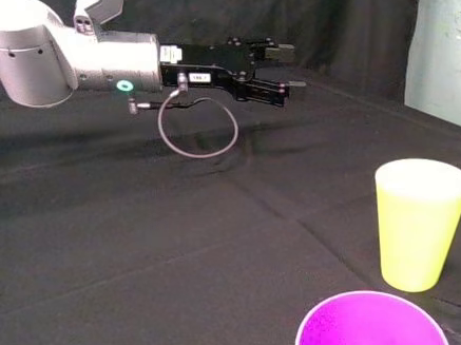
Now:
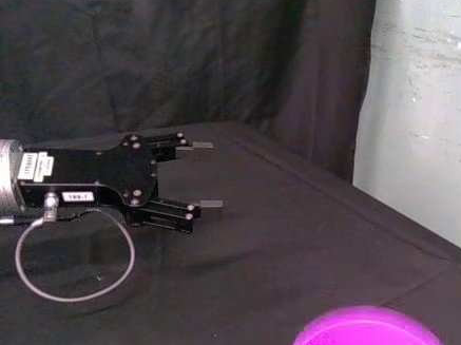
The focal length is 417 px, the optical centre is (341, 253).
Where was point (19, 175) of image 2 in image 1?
[160, 59]
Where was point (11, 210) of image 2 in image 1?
[155, 87]
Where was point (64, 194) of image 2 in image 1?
[190, 75]
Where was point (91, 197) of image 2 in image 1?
[208, 79]
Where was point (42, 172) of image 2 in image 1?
[175, 58]
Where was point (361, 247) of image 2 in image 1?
[413, 140]
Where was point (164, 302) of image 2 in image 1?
[259, 169]
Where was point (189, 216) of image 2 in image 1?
[281, 91]
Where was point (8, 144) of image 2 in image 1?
[154, 36]
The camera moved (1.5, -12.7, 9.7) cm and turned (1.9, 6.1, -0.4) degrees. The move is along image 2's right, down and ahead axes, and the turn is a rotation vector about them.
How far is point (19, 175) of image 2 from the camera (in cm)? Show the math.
Same point in image 1: (160, 59)
Lens distortion: too large to triangulate
Depth by eye ~ 31.0 cm
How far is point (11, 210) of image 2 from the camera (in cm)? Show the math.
Same point in image 1: (155, 87)
Lens distortion: too large to triangulate
Depth by eye ~ 31.7 cm
